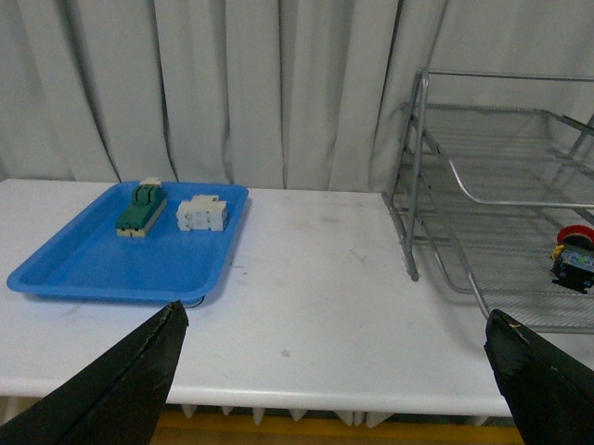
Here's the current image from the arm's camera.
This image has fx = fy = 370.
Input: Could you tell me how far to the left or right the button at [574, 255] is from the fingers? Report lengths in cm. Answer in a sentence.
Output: The off-center distance of the button at [574, 255] from the gripper centerline is 27.8 cm to the right.
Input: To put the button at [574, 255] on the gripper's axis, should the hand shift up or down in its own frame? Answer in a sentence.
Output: To aim directly at the button at [574, 255], the end effector must shift, in its own frame, down.
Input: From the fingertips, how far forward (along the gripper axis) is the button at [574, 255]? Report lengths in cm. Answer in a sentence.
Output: The fingertips would draw even with the button at [574, 255] after a forward move of 23.5 cm.
